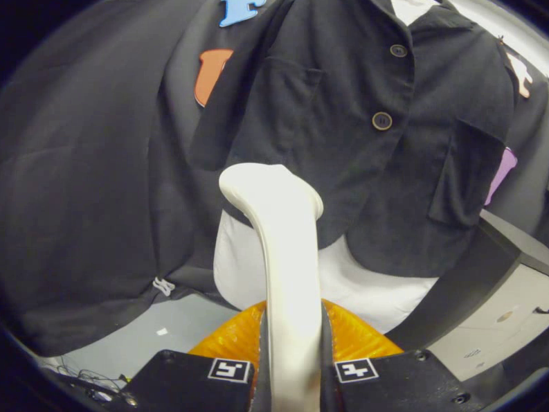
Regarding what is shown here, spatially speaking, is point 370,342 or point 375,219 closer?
point 370,342

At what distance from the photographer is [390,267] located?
0.241m

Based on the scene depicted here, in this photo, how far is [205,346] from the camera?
7.7cm

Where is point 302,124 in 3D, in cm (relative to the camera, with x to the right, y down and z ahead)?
(2.9, -10.0, 22.4)

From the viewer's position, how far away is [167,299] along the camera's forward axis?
326mm

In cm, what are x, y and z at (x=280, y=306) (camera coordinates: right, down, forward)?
(0.2, 5.9, 10.3)

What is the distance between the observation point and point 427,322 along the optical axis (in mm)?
248

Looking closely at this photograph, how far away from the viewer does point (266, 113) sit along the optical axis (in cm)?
23.1

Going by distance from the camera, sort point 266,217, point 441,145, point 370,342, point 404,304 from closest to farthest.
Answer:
point 370,342 < point 266,217 < point 441,145 < point 404,304

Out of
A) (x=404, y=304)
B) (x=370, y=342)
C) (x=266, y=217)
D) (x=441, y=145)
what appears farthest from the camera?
(x=404, y=304)

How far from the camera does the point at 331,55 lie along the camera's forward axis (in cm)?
19.1

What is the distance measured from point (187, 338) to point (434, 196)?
40.8 cm

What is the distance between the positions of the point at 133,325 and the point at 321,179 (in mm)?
372

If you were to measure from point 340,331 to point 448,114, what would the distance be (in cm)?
27.7

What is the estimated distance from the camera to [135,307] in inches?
11.08

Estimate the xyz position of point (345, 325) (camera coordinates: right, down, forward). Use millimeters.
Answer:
(35, 70, 94)

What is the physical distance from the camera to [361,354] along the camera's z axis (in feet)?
0.221

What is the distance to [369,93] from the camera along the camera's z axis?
0.197 metres

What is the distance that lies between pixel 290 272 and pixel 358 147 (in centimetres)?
17.1

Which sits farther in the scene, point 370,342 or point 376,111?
point 376,111

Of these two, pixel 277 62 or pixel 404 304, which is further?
pixel 404 304

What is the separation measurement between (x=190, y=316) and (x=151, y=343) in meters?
0.096

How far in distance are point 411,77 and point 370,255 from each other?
0.251 meters
